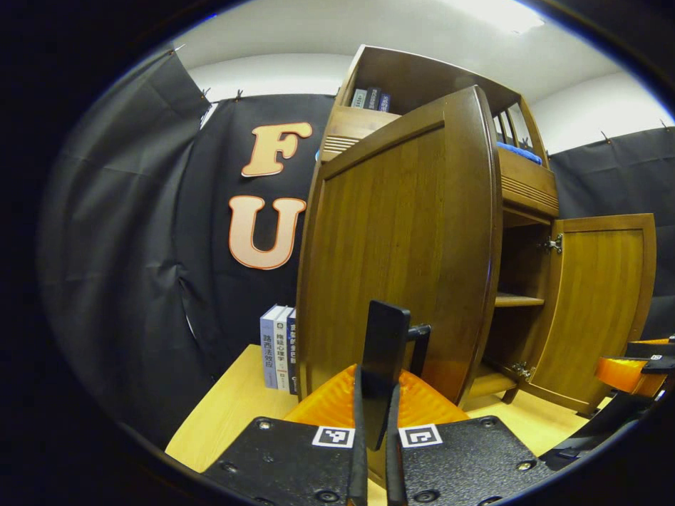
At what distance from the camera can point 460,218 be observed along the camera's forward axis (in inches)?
4.56

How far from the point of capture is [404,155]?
0.568 ft

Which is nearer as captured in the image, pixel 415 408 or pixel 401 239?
pixel 415 408

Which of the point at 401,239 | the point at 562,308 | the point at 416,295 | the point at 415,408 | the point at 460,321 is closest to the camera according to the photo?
the point at 415,408

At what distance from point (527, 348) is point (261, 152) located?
3.974 ft

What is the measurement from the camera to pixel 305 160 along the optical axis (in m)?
0.843

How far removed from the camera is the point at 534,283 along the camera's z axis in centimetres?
41.3

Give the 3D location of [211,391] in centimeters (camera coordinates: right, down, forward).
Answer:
(-35.4, 39.9, 42.4)

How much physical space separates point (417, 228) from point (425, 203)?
0.84 inches

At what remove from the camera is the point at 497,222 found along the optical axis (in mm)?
95

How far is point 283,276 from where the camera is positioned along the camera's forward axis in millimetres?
871

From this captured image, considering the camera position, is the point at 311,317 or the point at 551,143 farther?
the point at 551,143

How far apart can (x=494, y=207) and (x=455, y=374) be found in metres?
0.107

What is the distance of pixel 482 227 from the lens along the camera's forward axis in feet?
0.331

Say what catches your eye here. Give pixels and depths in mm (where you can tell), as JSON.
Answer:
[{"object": "light wooden tabletop", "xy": [227, 417]}, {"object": "small dark handle", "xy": [420, 344], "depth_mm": 127}]

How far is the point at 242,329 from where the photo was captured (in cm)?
89.6

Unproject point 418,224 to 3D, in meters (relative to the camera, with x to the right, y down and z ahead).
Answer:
(0.057, -0.023, 0.153)

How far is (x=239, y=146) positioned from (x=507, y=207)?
1.026 meters
